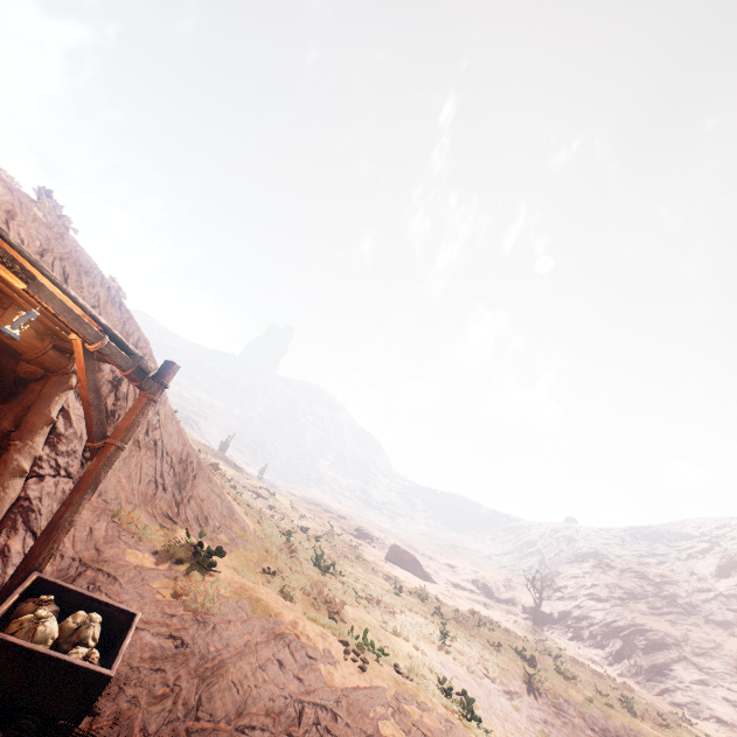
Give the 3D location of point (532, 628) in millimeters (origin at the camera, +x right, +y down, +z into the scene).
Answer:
(16910, 26974, 38511)

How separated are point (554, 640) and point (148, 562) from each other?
152 feet

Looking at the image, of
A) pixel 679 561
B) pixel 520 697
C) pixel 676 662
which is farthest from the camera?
pixel 679 561

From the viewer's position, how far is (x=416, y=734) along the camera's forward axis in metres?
5.87

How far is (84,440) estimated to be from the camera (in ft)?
25.2

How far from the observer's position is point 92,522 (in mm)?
7169

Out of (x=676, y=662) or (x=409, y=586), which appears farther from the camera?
(x=676, y=662)

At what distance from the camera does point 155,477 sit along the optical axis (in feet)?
30.8

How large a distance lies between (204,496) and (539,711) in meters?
15.3

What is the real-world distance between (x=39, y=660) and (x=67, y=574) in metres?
2.43

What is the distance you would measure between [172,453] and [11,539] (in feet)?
15.0

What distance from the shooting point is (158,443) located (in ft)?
32.5

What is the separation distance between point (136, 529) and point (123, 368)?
403cm

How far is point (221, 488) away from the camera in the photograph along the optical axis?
1293 cm

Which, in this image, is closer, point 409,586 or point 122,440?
point 122,440

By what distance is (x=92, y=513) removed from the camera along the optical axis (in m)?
7.30

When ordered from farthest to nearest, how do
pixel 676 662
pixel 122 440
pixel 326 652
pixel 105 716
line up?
pixel 676 662 > pixel 326 652 > pixel 122 440 > pixel 105 716

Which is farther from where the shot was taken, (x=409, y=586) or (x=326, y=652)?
(x=409, y=586)

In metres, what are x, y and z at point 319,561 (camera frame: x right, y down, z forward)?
(-2.09, 8.26, 15.95)

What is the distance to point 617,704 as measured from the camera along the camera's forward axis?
19.2m

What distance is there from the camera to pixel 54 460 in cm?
671

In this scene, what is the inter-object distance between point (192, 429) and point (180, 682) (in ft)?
254

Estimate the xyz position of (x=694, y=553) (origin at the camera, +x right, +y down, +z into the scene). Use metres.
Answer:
(55.57, 31.56, 63.52)
